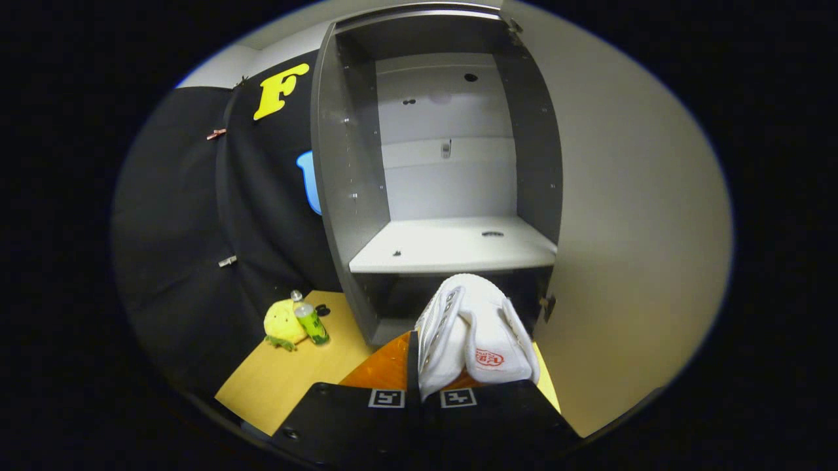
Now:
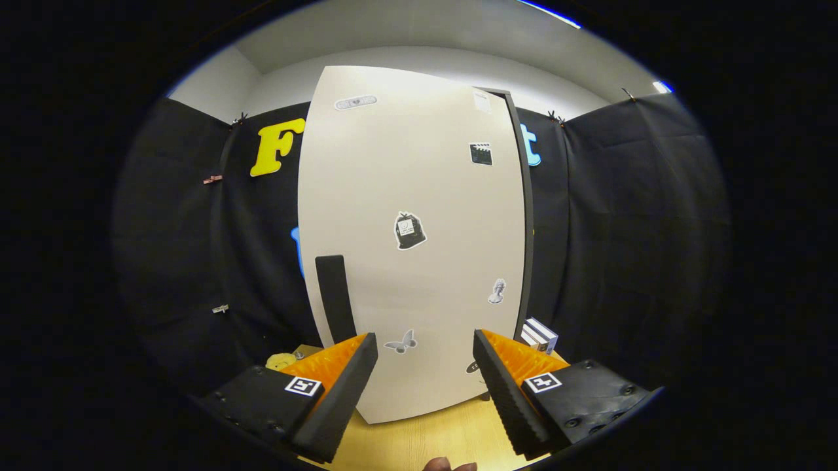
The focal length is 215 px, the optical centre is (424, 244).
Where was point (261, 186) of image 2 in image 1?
[265, 126]
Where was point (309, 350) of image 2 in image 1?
[320, 297]
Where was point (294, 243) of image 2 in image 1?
[300, 171]
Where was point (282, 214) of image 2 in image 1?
[289, 145]
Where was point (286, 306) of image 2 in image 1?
[297, 247]
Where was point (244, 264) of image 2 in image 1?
[250, 208]
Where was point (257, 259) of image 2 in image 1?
[264, 199]
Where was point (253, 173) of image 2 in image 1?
[256, 116]
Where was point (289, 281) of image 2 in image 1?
[298, 218]
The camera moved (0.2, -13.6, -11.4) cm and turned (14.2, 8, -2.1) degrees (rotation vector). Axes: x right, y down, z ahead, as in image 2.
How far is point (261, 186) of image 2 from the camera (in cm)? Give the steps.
In image 1: (265, 126)
Lens distortion: too large to triangulate
Depth by eye ≈ 66.3 cm
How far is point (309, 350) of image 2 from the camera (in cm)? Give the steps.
In image 1: (320, 297)
Lens distortion: too large to triangulate
Depth by eye ≈ 72.8 cm
